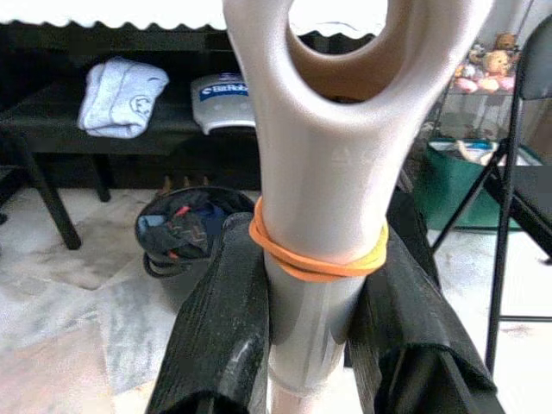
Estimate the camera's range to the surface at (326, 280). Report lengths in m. 0.063 meters.
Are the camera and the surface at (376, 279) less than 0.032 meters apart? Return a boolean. False
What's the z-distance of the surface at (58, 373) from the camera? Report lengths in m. 0.812 meters.
